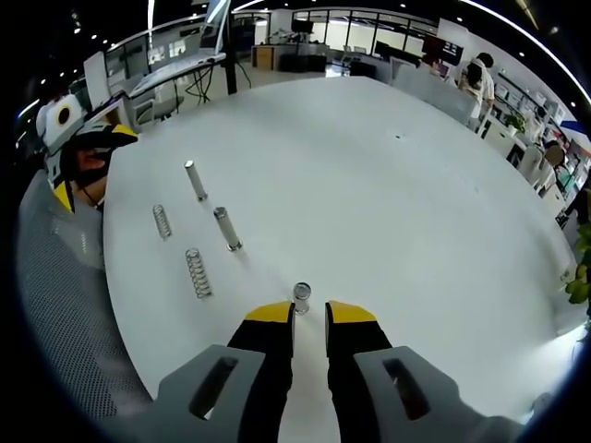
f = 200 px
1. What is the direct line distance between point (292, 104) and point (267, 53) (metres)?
4.829 metres
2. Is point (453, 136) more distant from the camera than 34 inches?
nope
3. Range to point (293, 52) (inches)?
133.0 inches
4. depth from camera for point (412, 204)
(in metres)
0.257 metres
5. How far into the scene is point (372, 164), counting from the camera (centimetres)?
30.6 centimetres
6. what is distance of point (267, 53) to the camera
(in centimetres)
344.8 centimetres
